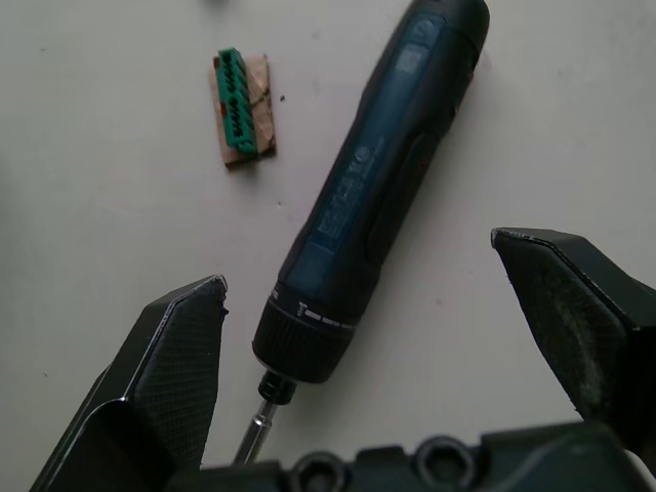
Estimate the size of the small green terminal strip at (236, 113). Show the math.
Actual size ≈ 4.6 cm
Edges: (227, 50), (243, 153)
Size in the image = √((243 - 227)² + (153 - 50)²) = 104 px
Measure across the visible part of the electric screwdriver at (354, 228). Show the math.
Actual size ≈ 3.4 cm
Edges: (313, 209), (391, 245)
Size in the image = √((391 - 313)² + (245 - 209)²) = 86 px
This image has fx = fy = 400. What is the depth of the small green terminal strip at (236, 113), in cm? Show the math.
Depth = focal length · actual size / size in the image = 400 · 4.6 / 104 = 17.7 cm
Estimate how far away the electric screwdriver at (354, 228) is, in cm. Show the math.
Depth = focal length · actual size / size in the image = 400 · 3.4 / 86 = 15.8 cm
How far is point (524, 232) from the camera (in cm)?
9.0
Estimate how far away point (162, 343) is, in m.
0.069
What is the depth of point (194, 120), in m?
0.188
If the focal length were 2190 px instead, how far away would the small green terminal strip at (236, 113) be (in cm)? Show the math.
Depth = focal length · actual size / size in the image = 2190 · 4.6 / 104 = 96.9 cm
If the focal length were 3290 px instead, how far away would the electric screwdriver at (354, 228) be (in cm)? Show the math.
Depth = focal length · actual size / size in the image = 3290 · 3.4 / 86 = 130.1 cm
